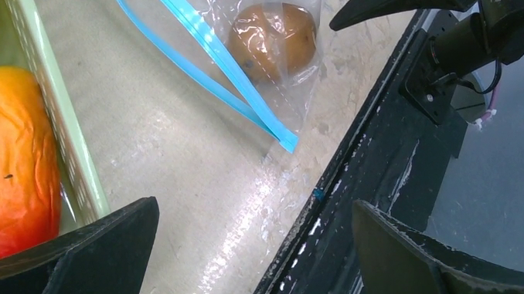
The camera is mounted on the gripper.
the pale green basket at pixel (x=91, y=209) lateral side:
left
